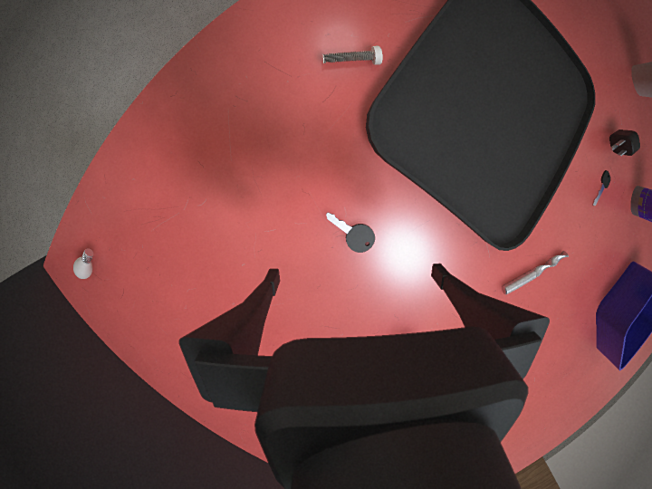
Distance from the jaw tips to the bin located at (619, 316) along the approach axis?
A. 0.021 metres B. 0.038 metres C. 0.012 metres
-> B. 0.038 metres
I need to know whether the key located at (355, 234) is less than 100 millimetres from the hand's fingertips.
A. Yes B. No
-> A. Yes
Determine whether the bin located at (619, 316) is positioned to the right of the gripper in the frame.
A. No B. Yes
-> B. Yes
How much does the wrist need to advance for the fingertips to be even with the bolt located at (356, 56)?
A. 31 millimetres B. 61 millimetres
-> B. 61 millimetres
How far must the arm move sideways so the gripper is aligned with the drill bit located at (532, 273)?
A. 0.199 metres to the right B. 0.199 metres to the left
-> A. 0.199 metres to the right
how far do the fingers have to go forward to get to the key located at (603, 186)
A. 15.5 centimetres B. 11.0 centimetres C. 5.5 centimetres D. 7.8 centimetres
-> D. 7.8 centimetres
